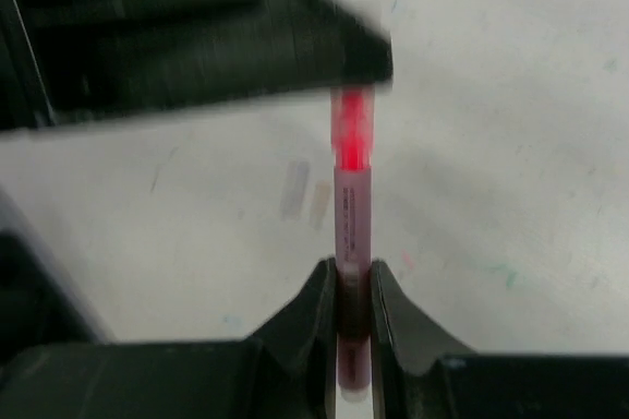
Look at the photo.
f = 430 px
What is the distance between the camera and the red pen (mm)?
Answer: 123
The length of the red pen is what (mm)?
Answer: 88
